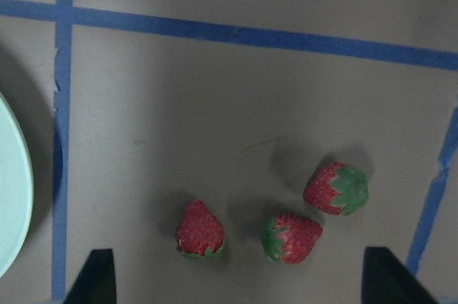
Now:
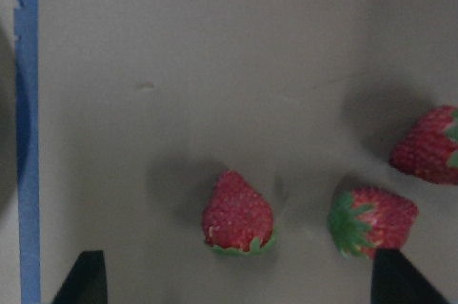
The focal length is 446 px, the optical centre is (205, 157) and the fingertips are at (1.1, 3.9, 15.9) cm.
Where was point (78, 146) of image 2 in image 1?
[94, 181]
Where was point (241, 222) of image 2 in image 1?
[199, 237]
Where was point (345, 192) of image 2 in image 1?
[271, 217]
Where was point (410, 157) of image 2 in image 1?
[312, 196]
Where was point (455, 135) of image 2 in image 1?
[335, 185]
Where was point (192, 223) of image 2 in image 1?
[169, 235]
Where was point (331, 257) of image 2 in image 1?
[264, 260]
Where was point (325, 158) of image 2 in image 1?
[260, 193]
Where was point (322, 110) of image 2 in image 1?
[258, 162]
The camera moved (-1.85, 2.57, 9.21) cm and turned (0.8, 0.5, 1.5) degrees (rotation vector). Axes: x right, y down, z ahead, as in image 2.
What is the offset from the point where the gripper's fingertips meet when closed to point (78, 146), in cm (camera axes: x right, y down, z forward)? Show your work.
Match in image 1: (94, 181)
Lens distortion: small
With the camera's turn undone = (94, 181) rotated by (-0.8, -0.5, -1.5) degrees = (91, 190)
Disparity in y = 190 - 146 = 44 px
Pixels from centre = 190 - 157 = 33 px
Depth = (focal length * move down - pixels from centre * move ahead) / disparity = (446 * 2.57 - 33 * 9.21) / 44 = (1146.22 - 303.93) / 44 = 842.29 / 44 = 19.1 cm
Right of the camera = (x - centre x) * depth / focal length = (78 - 205) * 19.1 / 446 = -5.4 cm
Down from the camera = (y - centre y) * depth / focal length = (146 - 157) * 19.1 / 446 = -0.5 cm
Offset = (right, down, depth) - fingertips = (-5.4, -0.5, 19.1) - (1.1, 3.9, 15.9) = (-6.5, -4.4, 3.2) cm
Would closing now pinch that exact spot? no
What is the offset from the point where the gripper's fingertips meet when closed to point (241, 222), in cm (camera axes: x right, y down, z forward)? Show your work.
Match in image 1: (199, 237)
Lens distortion: small
With the camera's turn undone = (199, 237) rotated by (-0.8, -0.5, -1.5) degrees = (197, 244)
Disparity in x = 197 - 241 = -44 px
Pixels from centre = 197 - 205 = -8 px
Depth = (focal length * move right - pixels from centre * move ahead) / disparity = (446 * (-1.85) - (-8) * 9.21) / (-44) = (-825.1 - (-73.68)) / (-44) = -751.42 / (-44) = 17.1 cm
Right of the camera = (x - centre x) * depth / focal length = (241 - 205) * 17.1 / 446 = 1.4 cm
Down from the camera = (y - centre y) * depth / focal length = (222 - 157) * 17.1 / 446 = 2.5 cm
Offset = (right, down, depth) - fingertips = (1.4, 2.5, 17.1) - (1.1, 3.9, 15.9) = (0.3, -1.4, 1.2) cm
Would closing now pinch that exact spot? maybe
